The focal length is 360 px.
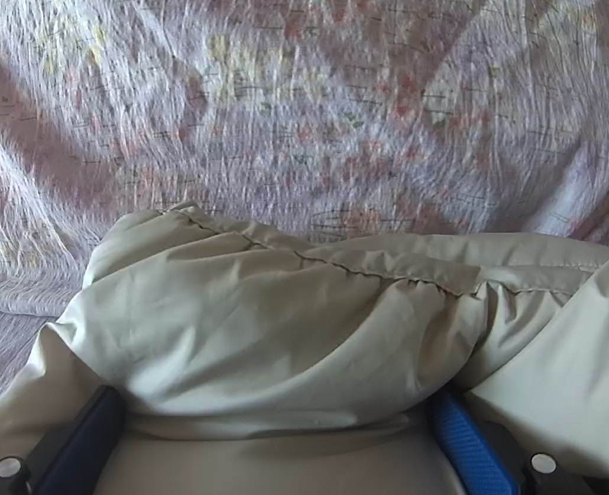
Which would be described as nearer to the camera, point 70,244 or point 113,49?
point 113,49

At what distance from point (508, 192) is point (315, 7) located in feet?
0.343

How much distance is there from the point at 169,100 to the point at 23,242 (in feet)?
0.465

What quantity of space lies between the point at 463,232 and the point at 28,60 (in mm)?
234

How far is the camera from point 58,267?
0.188m

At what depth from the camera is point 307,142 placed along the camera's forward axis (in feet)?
0.454

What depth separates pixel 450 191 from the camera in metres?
0.140

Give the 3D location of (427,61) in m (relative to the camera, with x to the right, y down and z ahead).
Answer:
(0.047, -0.071, 0.120)

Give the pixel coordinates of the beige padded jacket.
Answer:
[279, 330]

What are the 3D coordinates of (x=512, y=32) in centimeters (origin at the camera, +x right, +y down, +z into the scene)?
(9.0, -9.5, 11.8)

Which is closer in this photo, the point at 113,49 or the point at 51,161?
the point at 113,49

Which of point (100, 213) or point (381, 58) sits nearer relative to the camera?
point (381, 58)

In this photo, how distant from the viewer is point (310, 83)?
12.3 centimetres

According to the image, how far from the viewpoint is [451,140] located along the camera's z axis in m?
0.126

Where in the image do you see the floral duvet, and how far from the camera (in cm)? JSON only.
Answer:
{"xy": [279, 69], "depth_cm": 12.2}

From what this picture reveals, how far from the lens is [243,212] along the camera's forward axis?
16.0 cm

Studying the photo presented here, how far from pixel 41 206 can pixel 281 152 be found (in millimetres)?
138

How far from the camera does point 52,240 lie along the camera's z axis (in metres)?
0.177

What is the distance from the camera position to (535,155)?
0.413 feet
